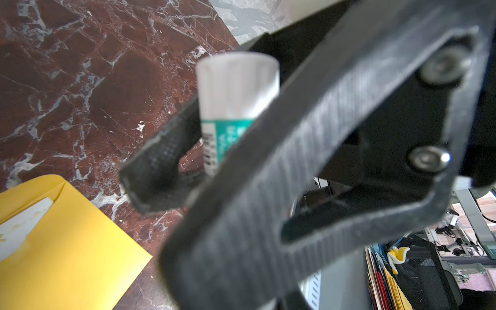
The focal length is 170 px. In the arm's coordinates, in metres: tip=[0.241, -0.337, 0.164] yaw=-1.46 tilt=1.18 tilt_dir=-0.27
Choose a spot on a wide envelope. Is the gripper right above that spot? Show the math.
Wide envelope: at (76, 264)
Spot straight below the gripper: (247, 252)
Error right in the picture ≈ -0.067 m
Error up in the picture ≈ -0.003 m
Picture right, in the arm's axes = (cos(yaw), sin(yaw)) = (cos(-1.46), sin(-1.46)) = (0.111, -0.994)
Picture up, in the arm's axes = (-sin(yaw), cos(yaw)) = (0.994, 0.111)
Move = error right × picture right + error up × picture up = -0.067 × (0.111, -0.994) + (-0.003) × (0.994, 0.111) = (-0.010, 0.066) m
New position = tip + move = (0.241, -0.337) + (-0.010, 0.066) = (0.231, -0.271) m
Length of the move = √((-0.010)² + 0.066²) = 0.067 m
Lined up (within 0.02 m)? 0.067 ≥ 0.02, so no
